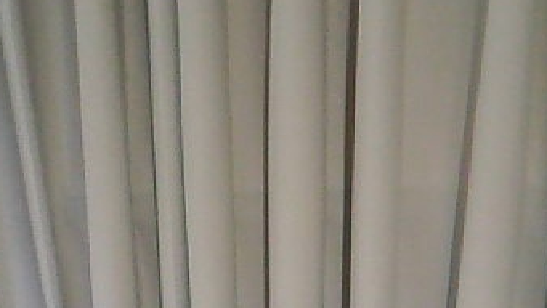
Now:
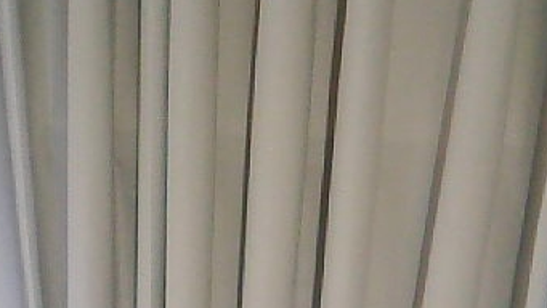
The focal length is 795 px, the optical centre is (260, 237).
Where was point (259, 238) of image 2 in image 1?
[283, 290]
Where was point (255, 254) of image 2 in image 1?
[281, 306]
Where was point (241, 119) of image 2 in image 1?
[257, 173]
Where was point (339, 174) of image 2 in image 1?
[359, 222]
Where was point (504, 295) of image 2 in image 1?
out of view
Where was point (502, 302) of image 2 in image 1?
out of view
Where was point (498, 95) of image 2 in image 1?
[515, 133]
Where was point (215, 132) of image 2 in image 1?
[232, 189]
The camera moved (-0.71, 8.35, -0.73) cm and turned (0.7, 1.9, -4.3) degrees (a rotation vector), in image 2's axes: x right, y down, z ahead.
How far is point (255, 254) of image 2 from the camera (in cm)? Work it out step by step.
Match in image 1: (281, 306)
Lens distortion: small
Corrected for the turn = (281, 306) rotated by (-0.7, -1.9, 4.3) degrees = (249, 316)
Disparity in y = 316 - 254 = 62 px
Pixels from centre = 316 - 237 = 79 px
Depth = (focal length * move down - pixels from centre * move ahead) / disparity = (795 * 8.35 - 79 * (-0.73)) / 62 = (6638.25 - (-57.67)) / 62 = 6695.92 / 62 = 108.0 cm
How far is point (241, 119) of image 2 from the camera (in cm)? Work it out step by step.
Match in image 1: (257, 173)
Lens distortion: small
Corrected for the turn = (257, 173) rotated by (-0.7, -1.9, 4.3) degrees = (235, 182)
Disparity in y = 182 - 119 = 63 px
Pixels from centre = 182 - 237 = -55 px
Depth = (focal length * move down - pixels from centre * move ahead) / disparity = (795 * 8.35 - (-55) * (-0.73)) / 63 = (6638.25 - 40.15) / 63 = 6598.1 / 63 = 104.7 cm
